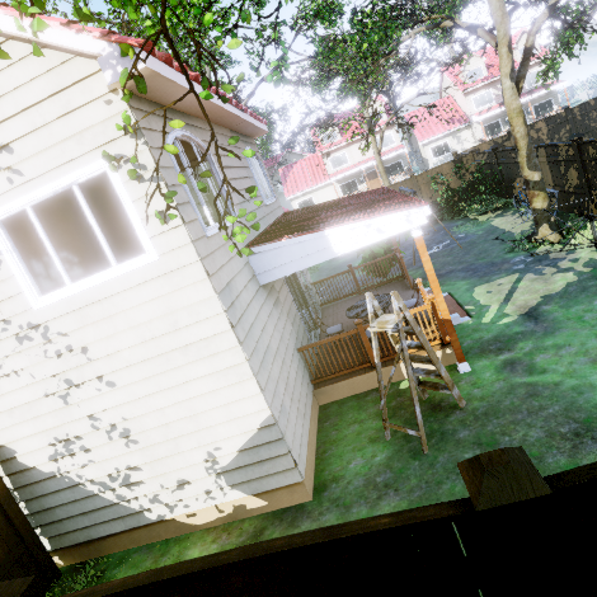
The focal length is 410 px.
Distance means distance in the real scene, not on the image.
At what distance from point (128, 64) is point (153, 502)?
610 centimetres

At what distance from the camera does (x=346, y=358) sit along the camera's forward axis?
9104 millimetres

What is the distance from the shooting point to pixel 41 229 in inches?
208

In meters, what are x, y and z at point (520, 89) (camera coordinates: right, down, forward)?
(5.89, -5.58, 10.50)

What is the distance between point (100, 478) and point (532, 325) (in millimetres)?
8114

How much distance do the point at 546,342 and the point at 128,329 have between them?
7037mm

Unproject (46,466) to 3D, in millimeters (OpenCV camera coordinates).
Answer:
(-3898, 2576, 6440)

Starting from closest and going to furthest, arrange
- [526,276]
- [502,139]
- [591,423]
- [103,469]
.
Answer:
[591,423]
[103,469]
[526,276]
[502,139]

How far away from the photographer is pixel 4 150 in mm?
4961

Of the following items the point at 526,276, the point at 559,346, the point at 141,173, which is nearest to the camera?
the point at 141,173

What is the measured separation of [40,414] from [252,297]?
357 centimetres

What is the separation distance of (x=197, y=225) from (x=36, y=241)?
3.24 meters

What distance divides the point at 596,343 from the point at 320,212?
595cm

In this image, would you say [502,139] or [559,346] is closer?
[559,346]

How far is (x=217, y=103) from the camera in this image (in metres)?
6.94

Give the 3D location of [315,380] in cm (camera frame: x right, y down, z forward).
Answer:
(34, 165, 846)

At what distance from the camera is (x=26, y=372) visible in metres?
5.95

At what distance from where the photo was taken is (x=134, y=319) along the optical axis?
5524mm

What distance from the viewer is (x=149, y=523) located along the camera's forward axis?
6.62 meters

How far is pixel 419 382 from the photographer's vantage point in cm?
716

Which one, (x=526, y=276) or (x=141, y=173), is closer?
(x=141, y=173)

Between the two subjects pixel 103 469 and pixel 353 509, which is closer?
pixel 353 509

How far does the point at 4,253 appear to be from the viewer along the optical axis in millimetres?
5385
